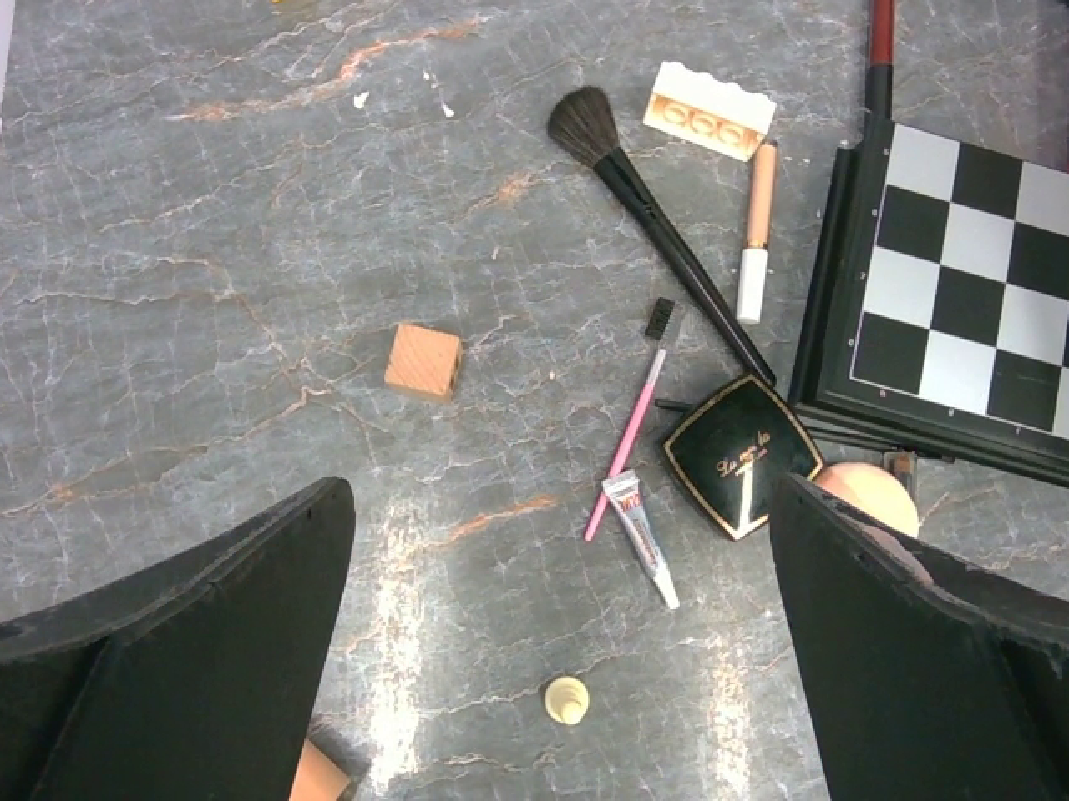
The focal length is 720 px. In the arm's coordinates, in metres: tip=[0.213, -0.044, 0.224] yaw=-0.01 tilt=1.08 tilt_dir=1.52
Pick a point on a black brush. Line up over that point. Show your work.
Black brush: at (658, 226)
Where the gripper would land: (530, 523)
Error right in the image ≈ 0.066 m
Error up in the image ≈ 0.155 m
Image right, in the arm's axes = (cos(yaw), sin(yaw)) = (cos(-0.01), sin(-0.01)) = (1.000, -0.010)
Image up, in the arm's axes = (-sin(yaw), cos(yaw)) = (0.010, 1.000)
Move = error right × image right + error up × image up = 0.066 × (1.000, -0.010) + 0.155 × (0.010, 1.000) = (0.068, 0.154) m
Target = tip + move = (0.213, -0.044) + (0.068, 0.154) = (0.281, 0.110) m
Distance to move = √(0.068² + 0.154²) = 0.168 m
Lined up before moving (within 0.02 m)? 0.168 ≥ 0.02, so no
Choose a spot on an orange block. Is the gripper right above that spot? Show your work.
Orange block: at (423, 359)
Where the gripper would land: (530, 523)
Error right in the image ≈ -0.052 m
Error up in the image ≈ 0.075 m
Image right, in the arm's axes = (cos(yaw), sin(yaw)) = (cos(-0.01), sin(-0.01)) = (1.000, -0.010)
Image up, in the arm's axes = (-sin(yaw), cos(yaw)) = (0.010, 1.000)
Move = error right × image right + error up × image up = -0.052 × (1.000, -0.010) + 0.075 × (0.010, 1.000) = (-0.051, 0.076) m
Target = tip + move = (0.213, -0.044) + (-0.051, 0.076) = (0.162, 0.032) m
Distance to move = √((-0.051)² + 0.076²) = 0.092 m
Lined up (within 0.02 m)? 0.092 ≥ 0.02, so no
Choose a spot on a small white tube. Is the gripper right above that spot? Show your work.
Small white tube: at (643, 534)
Where the gripper would land: (530, 523)
Error right in the image ≈ 0.055 m
Error up in the image ≈ -0.006 m
Image right, in the arm's axes = (cos(yaw), sin(yaw)) = (cos(-0.01), sin(-0.01)) = (1.000, -0.010)
Image up, in the arm's axes = (-sin(yaw), cos(yaw)) = (0.010, 1.000)
Move = error right × image right + error up × image up = 0.055 × (1.000, -0.010) + (-0.006) × (0.010, 1.000) = (0.055, -0.007) m
Target = tip + move = (0.213, -0.044) + (0.055, -0.007) = (0.268, -0.051) m
Distance to move = √(0.055² + (-0.007)²) = 0.055 m
Lined up (within 0.02 m)? 0.055 ≥ 0.02, so no
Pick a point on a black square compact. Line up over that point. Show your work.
Black square compact: at (742, 481)
Where the gripper would land: (530, 523)
Error right in the image ≈ 0.103 m
Error up in the image ≈ 0.019 m
Image right, in the arm's axes = (cos(yaw), sin(yaw)) = (cos(-0.01), sin(-0.01)) = (1.000, -0.010)
Image up, in the arm's axes = (-sin(yaw), cos(yaw)) = (0.010, 1.000)
Move = error right × image right + error up × image up = 0.103 × (1.000, -0.010) + 0.019 × (0.010, 1.000) = (0.103, 0.018) m
Target = tip + move = (0.213, -0.044) + (0.103, 0.018) = (0.316, -0.026) m
Distance to move = √(0.103² + 0.018²) = 0.105 m
Lined up before moving (within 0.02 m)? 0.105 ≥ 0.02, so no
